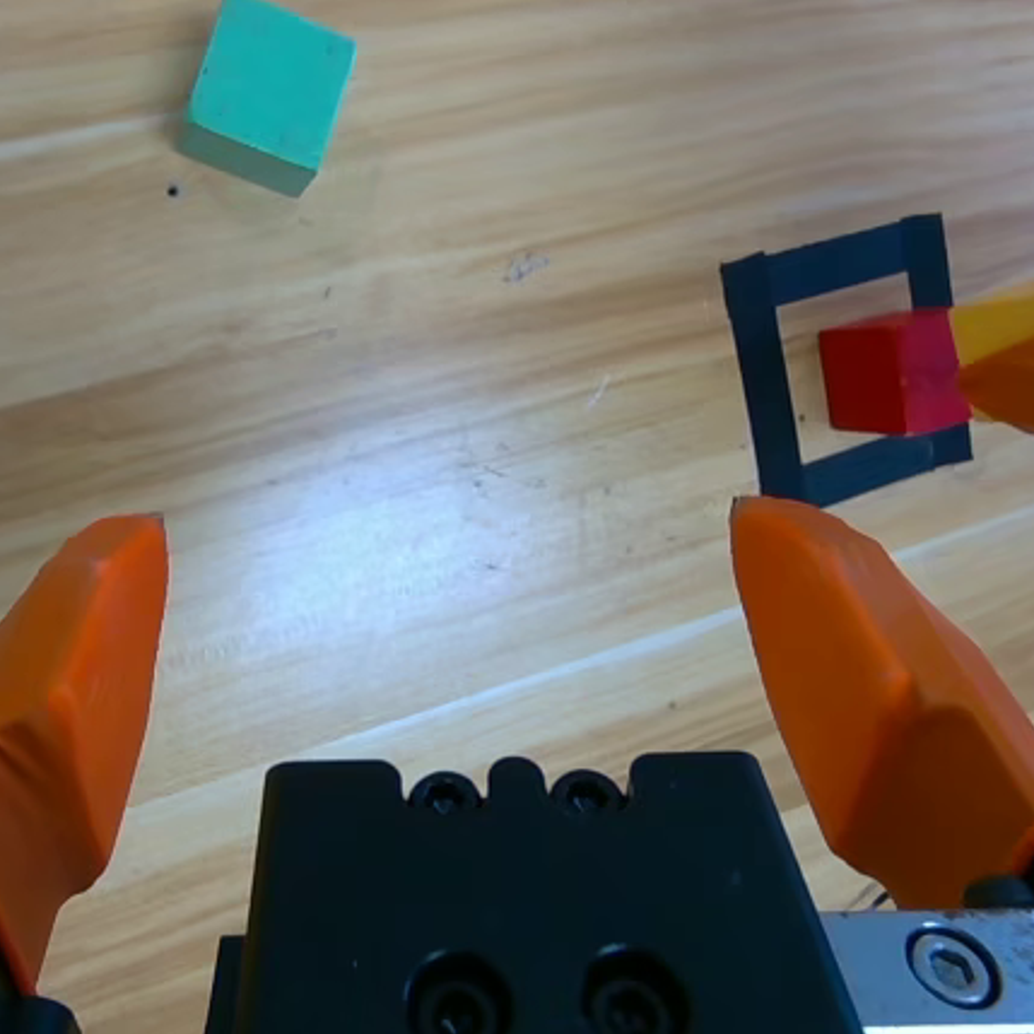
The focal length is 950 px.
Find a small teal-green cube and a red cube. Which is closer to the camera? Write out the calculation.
Small teal-green cube: pixel (275, 75), depth: about 26.9 cm
Red cube: pixel (890, 365), depth: about 33.0 cm
Comparison: 26.9 < 33.0
Answer: small teal-green cube
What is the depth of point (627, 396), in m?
0.350
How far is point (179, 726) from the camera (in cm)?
32.1
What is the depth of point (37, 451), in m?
0.301
